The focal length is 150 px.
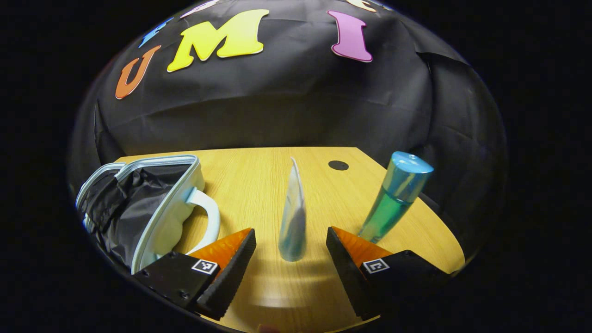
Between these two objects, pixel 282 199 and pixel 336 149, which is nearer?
pixel 282 199

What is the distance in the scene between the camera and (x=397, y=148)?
1.543 feet

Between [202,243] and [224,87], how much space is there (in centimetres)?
39.9

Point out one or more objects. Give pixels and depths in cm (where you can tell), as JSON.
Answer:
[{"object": "wooden table", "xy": [259, 185], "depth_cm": 25.8}, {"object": "open light-blue suitcase", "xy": [152, 203]}, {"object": "blue cap", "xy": [405, 176], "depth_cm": 7.9}, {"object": "pale squeeze tube", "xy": [292, 217]}]

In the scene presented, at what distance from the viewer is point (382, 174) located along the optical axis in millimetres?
311

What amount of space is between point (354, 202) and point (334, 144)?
0.902 feet

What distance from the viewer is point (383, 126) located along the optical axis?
430 mm

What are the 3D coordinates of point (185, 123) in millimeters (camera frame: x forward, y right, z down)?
(329, -332, -153)

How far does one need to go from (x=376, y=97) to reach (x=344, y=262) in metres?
0.506

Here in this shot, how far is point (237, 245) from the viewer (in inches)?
3.85

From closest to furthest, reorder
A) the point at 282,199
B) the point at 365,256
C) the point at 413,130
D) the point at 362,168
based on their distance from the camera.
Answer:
the point at 365,256 < the point at 282,199 < the point at 362,168 < the point at 413,130

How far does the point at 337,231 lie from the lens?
0.408 feet

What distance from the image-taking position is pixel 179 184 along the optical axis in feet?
0.475

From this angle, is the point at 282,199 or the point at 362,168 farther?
the point at 362,168

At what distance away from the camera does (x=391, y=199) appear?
3.69 inches

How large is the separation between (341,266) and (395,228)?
135 millimetres

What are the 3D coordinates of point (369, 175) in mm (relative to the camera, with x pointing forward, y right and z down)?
(305, 169, 18)

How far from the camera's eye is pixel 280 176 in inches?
11.28
